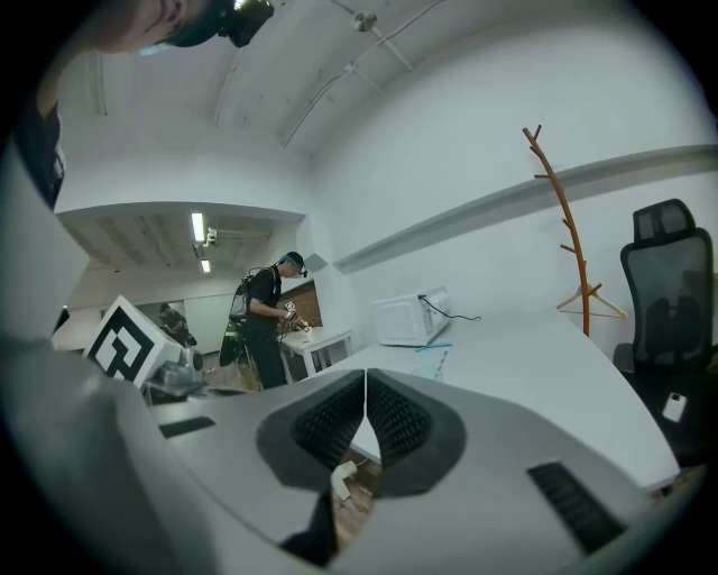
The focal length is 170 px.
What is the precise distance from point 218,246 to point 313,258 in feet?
11.641

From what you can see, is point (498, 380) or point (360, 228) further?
point (360, 228)

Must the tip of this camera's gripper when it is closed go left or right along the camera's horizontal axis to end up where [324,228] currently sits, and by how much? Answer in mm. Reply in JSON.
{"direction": "left", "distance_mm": 447}

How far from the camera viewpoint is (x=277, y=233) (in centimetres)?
311.2

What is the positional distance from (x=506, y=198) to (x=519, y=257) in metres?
0.396

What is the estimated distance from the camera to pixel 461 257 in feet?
3.608

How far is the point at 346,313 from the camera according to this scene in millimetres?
1884

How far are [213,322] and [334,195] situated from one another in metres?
5.950

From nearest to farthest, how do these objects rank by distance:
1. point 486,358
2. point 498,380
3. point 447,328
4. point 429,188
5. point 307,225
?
1. point 498,380
2. point 486,358
3. point 447,328
4. point 429,188
5. point 307,225

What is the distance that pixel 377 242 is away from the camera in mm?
1432

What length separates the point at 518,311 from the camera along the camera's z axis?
0.843 metres

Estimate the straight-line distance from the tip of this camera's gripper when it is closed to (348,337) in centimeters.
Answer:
161.7

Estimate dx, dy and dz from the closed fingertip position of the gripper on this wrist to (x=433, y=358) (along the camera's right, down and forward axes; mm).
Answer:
(280, 231, 499)

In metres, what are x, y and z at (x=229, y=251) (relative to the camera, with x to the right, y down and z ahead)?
(-3.908, -1.024, 4.132)

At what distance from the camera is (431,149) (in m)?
1.001

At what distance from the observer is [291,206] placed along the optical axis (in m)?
1.747

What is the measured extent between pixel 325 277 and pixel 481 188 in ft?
5.533

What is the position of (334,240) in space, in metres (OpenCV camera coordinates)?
(-0.315, -0.496, 1.807)

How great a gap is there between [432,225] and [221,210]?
198.1 centimetres

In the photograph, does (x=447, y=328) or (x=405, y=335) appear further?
(x=447, y=328)

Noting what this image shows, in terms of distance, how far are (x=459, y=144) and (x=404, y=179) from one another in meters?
0.480

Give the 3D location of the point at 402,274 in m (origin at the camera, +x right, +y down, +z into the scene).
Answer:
(0.336, -0.101, 1.453)

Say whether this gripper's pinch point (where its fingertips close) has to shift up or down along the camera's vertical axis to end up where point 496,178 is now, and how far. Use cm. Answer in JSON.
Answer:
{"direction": "up", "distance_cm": 70.4}

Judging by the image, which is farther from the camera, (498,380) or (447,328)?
(447,328)

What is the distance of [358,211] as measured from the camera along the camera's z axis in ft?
5.048

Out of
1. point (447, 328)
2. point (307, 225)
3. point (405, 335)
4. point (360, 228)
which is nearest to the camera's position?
point (405, 335)

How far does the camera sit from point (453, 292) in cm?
115.8
